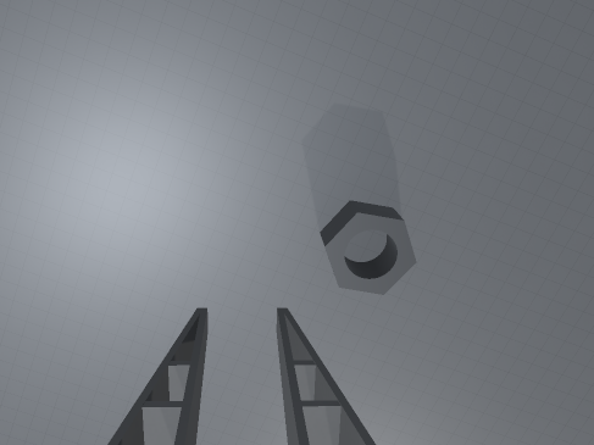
**Quick one: fingertip distance to the nut near (x=375, y=268)?**
14.7 cm

**How far do the arm's fingertips sit from the spot at (x=133, y=50)?**
15.9 cm

**sideways and vertical correction to aim the gripper at the spot at (x=559, y=4)?**
14.2 cm right and 8.2 cm up

